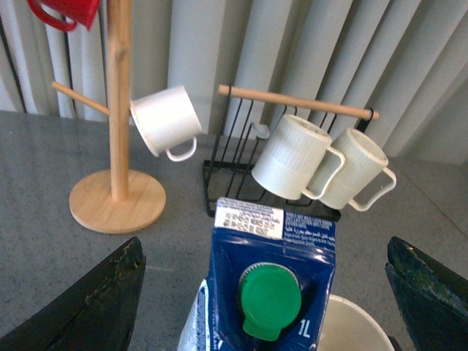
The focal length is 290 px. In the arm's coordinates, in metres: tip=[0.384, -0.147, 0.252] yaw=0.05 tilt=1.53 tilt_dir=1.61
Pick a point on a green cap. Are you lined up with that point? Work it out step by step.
Green cap: at (270, 301)
Going straight down, the gripper lands at: (218, 338)
Offset right in the image ≈ 0.022 m
Offset up in the image ≈ 0.014 m
Image right, in the arm's axes = (cos(yaw), sin(yaw)) = (cos(0.05), sin(0.05)) = (0.999, 0.050)
Image up, in the arm's axes = (-sin(yaw), cos(yaw)) = (-0.050, 0.999)
Move = offset right × image right + offset up × image up = 0.022 × (0.999, 0.050) + 0.014 × (-0.050, 0.999) = (0.021, 0.015) m
Goal = tip + move = (0.384, -0.147) + (0.021, 0.015) = (0.405, -0.132) m
Distance to move = √(0.021² + 0.015²) = 0.026 m
Lined up (within 0.02 m)? 0.026 ≥ 0.02, so no
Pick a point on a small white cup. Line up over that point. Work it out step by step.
Small white cup: at (167, 121)
Going straight down, the gripper lands at: (218, 338)
Offset right in the image ≈ -0.072 m
Offset up in the image ≈ 0.246 m
Image right, in the arm's axes = (cos(yaw), sin(yaw)) = (cos(0.05), sin(0.05)) = (0.999, 0.050)
Image up, in the arm's axes = (-sin(yaw), cos(yaw)) = (-0.050, 0.999)
Move = offset right × image right + offset up × image up = -0.072 × (0.999, 0.050) + 0.246 × (-0.050, 0.999) = (-0.084, 0.242) m
Goal = tip + move = (0.384, -0.147) + (-0.084, 0.242) = (0.300, 0.095) m
Distance to move = √((-0.084)² + 0.242²) = 0.256 m
Lined up already (within 0.02 m)? 0.256 ≥ 0.02, so no
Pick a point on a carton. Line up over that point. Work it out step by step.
Carton: at (272, 245)
Going straight down, the gripper lands at: (218, 338)
Offset right in the image ≈ 0.019 m
Offset up in the image ≈ 0.036 m
Image right, in the arm's axes = (cos(yaw), sin(yaw)) = (cos(0.05), sin(0.05)) = (0.999, 0.050)
Image up, in the arm's axes = (-sin(yaw), cos(yaw)) = (-0.050, 0.999)
Move = offset right × image right + offset up × image up = 0.019 × (0.999, 0.050) + 0.036 × (-0.050, 0.999) = (0.017, 0.037) m
Goal = tip + move = (0.384, -0.147) + (0.017, 0.037) = (0.401, -0.110) m
Distance to move = √(0.017² + 0.037²) = 0.041 m
Lined up already (within 0.02 m)? 0.041 ≥ 0.02, so no
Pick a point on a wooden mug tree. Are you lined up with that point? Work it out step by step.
Wooden mug tree: at (118, 198)
Going straight down, the gripper lands at: (218, 338)
Offset right in the image ≈ -0.125 m
Offset up in the image ≈ 0.253 m
Image right, in the arm's axes = (cos(yaw), sin(yaw)) = (cos(0.05), sin(0.05)) = (0.999, 0.050)
Image up, in the arm's axes = (-sin(yaw), cos(yaw)) = (-0.050, 0.999)
Move = offset right × image right + offset up × image up = -0.125 × (0.999, 0.050) + 0.253 × (-0.050, 0.999) = (-0.138, 0.246) m
Goal = tip + move = (0.384, -0.147) + (-0.138, 0.246) = (0.246, 0.099) m
Distance to move = √((-0.138)² + 0.246²) = 0.282 m
Lined up (within 0.02 m)? 0.282 ≥ 0.02, so no
